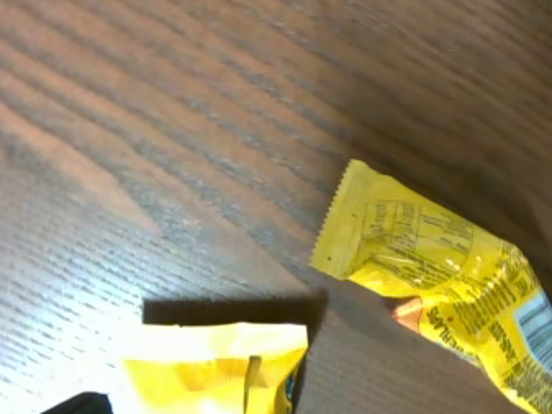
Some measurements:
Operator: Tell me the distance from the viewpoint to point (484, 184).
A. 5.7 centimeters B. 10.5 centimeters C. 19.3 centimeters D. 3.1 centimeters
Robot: C.
